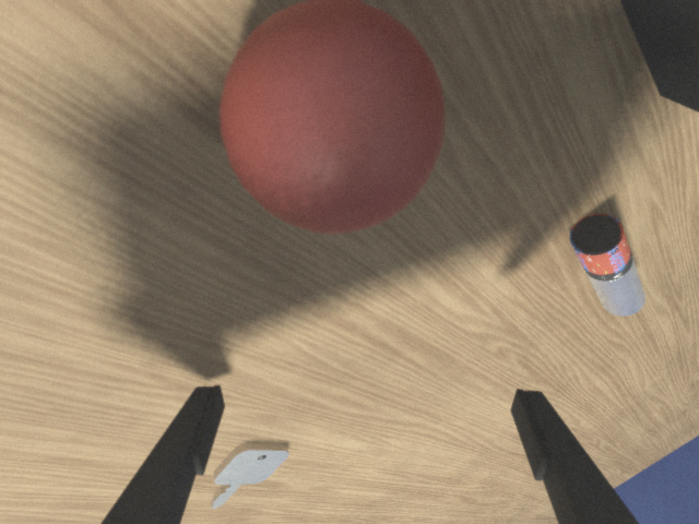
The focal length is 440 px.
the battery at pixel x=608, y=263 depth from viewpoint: 7 in.
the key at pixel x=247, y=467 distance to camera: 8 in.
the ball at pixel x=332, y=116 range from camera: 3 in.
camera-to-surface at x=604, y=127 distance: 6 in.
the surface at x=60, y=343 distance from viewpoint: 5 in.
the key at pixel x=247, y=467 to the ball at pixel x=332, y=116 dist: 7 in.
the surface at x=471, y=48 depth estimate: 4 in.
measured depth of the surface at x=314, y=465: 9 in.
